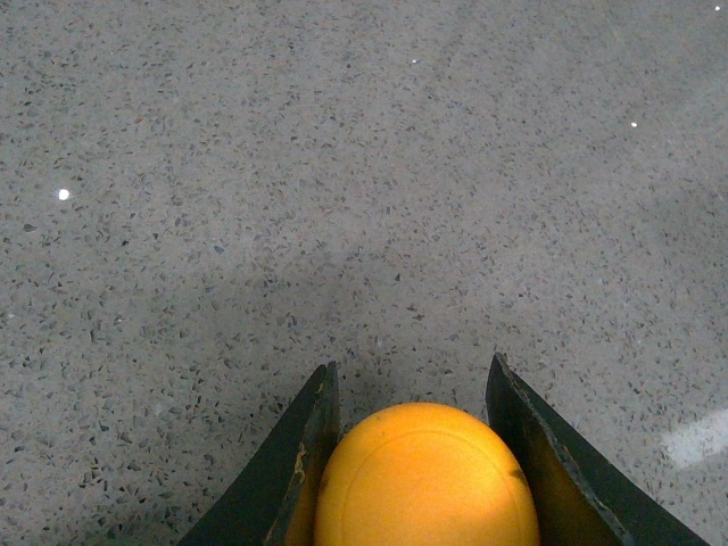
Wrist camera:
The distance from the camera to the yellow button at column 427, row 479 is 0.075 meters.
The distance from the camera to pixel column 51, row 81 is 0.180 meters.
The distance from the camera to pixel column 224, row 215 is 0.173 meters.
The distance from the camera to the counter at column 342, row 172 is 0.196 meters.
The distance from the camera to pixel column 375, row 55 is 0.233 meters.
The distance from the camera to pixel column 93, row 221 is 0.160 meters.
